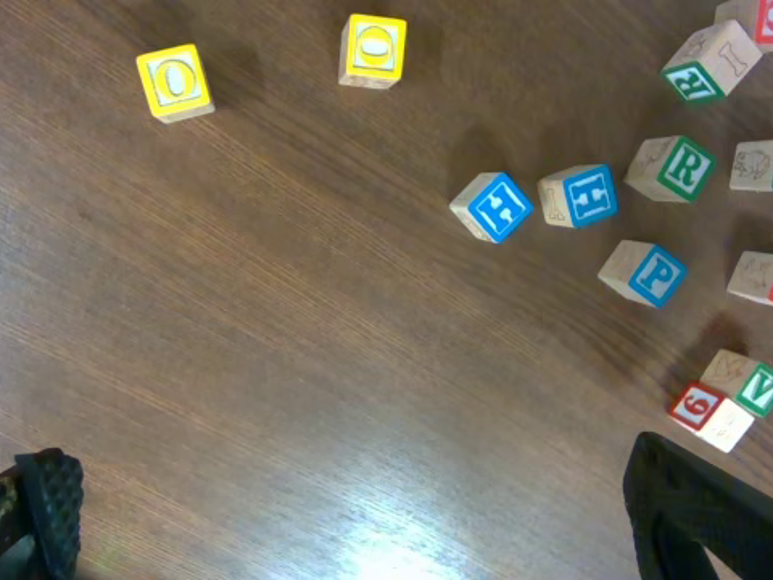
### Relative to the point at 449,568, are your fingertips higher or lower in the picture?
higher

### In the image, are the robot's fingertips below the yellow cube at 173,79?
yes

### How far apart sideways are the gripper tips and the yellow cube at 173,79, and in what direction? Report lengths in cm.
left: 8.2cm

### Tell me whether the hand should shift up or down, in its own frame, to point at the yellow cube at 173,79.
up

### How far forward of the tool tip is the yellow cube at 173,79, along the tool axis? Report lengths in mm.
212mm

